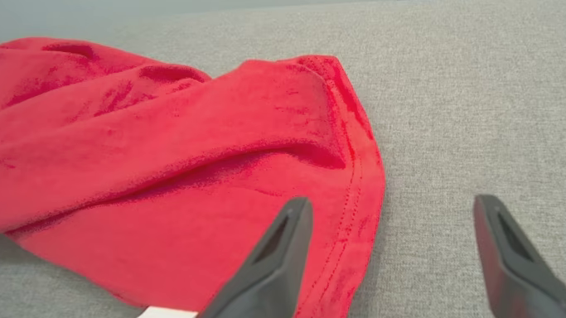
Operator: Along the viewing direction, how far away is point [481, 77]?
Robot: 10.6 inches.
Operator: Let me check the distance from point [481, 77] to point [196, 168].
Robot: 7.8 inches.
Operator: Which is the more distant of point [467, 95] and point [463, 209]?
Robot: Point [467, 95].
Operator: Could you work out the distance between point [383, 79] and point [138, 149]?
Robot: 6.6 inches.
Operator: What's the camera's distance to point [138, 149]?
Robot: 9.3 inches.
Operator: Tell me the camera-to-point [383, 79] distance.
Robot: 11.7 inches.
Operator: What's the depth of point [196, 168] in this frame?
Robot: 8.8 inches.
